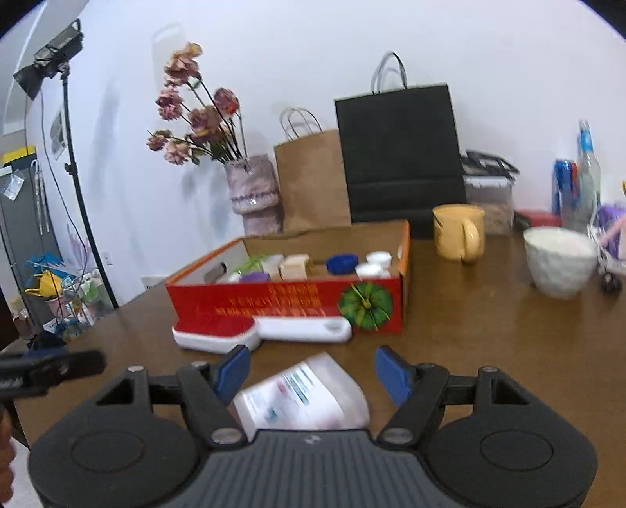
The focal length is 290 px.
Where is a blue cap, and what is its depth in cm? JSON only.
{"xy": [342, 263], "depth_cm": 47.8}
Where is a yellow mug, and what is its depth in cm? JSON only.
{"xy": [459, 224], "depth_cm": 42.7}
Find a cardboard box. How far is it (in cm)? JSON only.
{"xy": [375, 304], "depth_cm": 29.7}
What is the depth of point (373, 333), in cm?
31.6
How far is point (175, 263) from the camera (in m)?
1.18
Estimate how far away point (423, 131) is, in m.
0.50
